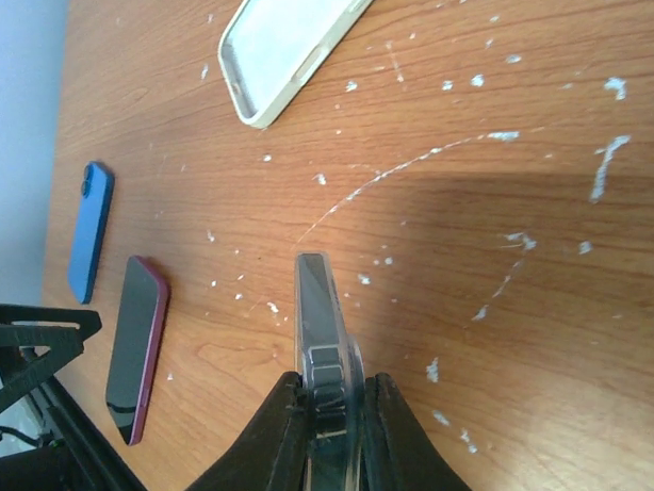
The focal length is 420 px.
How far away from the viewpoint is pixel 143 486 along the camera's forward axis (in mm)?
334

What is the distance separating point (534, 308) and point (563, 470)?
5.0 centimetres

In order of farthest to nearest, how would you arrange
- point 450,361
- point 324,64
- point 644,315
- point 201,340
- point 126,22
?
point 126,22
point 201,340
point 324,64
point 450,361
point 644,315

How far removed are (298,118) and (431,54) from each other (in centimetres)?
8.1

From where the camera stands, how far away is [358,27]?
0.648 feet

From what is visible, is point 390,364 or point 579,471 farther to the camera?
point 390,364

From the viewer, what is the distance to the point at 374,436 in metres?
0.066

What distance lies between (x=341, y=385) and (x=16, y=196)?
733 millimetres

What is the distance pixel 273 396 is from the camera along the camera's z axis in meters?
0.077

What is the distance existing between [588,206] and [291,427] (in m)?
0.112

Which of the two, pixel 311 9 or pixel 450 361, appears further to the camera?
pixel 311 9

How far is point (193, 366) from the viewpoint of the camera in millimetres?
287

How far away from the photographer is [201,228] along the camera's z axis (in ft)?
0.948

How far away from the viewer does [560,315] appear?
0.130m

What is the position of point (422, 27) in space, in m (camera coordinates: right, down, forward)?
(0.040, -0.091, 0.172)

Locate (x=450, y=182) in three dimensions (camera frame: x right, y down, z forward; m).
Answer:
(0.047, -0.024, 0.160)

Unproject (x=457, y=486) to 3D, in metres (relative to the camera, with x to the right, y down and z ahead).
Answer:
(0.016, 0.030, 0.052)

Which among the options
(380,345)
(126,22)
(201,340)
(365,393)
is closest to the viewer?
(365,393)

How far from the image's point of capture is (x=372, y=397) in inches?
3.07

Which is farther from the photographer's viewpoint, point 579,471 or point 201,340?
point 201,340

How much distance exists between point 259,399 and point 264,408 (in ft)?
0.572

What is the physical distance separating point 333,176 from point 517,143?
0.087m

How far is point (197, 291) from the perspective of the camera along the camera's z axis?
289mm
